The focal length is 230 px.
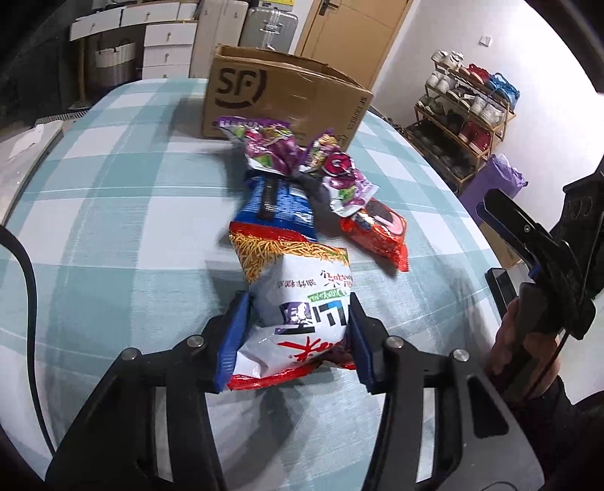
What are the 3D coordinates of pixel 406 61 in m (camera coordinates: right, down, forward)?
(1.186, -1.883, 1.740)

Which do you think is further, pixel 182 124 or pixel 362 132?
pixel 362 132

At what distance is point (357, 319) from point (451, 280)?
0.204 metres

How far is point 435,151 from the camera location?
1.416 meters

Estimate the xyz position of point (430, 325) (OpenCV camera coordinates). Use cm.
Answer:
(12.4, 8.1, 17.6)

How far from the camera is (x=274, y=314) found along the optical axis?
0.093m

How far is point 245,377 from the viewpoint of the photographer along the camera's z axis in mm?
84

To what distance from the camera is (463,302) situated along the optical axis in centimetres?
20.8

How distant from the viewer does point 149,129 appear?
23.6 cm

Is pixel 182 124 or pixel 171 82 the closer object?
pixel 182 124

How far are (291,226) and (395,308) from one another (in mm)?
111

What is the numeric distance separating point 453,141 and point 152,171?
187.8 cm

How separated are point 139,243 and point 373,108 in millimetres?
2850

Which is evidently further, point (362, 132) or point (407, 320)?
point (362, 132)

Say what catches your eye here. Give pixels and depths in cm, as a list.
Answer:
- blue packet (279, 208): 16.9 cm
- shoe rack (463, 110): 118.6 cm
- open SF cardboard box (279, 98): 23.0 cm
- red cookie packet (378, 234): 19.1 cm

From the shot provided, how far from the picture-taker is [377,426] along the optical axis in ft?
0.358

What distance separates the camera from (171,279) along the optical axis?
0.137 m

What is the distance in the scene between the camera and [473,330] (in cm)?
18.6
